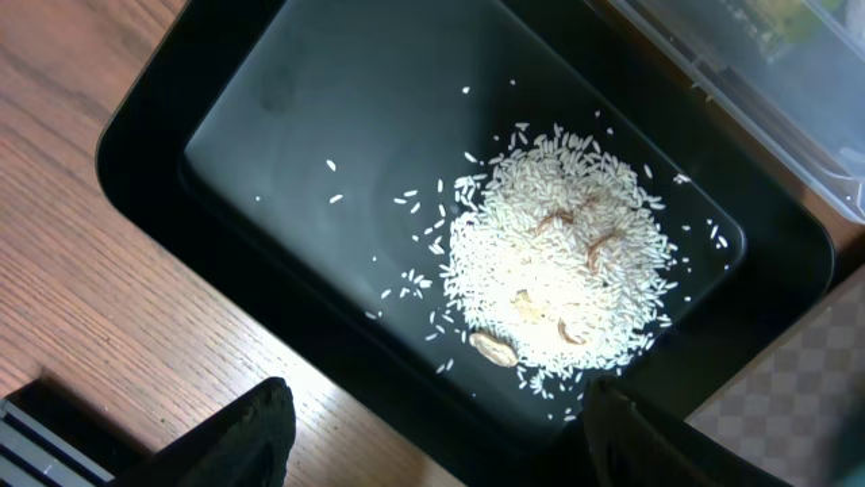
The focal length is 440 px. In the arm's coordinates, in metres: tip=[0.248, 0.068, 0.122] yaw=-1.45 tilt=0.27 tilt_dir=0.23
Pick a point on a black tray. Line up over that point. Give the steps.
Black tray: pixel (341, 94)
Spot straight below the gripper: (441, 264)
Offset right in the picture: about -0.049 m
Offset up in the picture: about 0.083 m
Picture right, in the arm's axes = (cos(yaw), sin(yaw)) = (cos(-1.45), sin(-1.45)) = (0.121, -0.993)
Picture up, in the arm's axes = (-sin(yaw), cos(yaw)) = (0.993, 0.121)
Move = offset right * picture right + offset up * picture up = -0.049 * (0.121, -0.993) + 0.083 * (0.993, 0.121) = (0.076, 0.059) m
Target = tip + move = (0.248, 0.068) + (0.076, 0.059) = (0.324, 0.127) m
Length of the move = sqrt(0.076^2 + 0.059^2) = 0.096 m
Lined up already (within 0.02 m)? 0.096 >= 0.02, so no
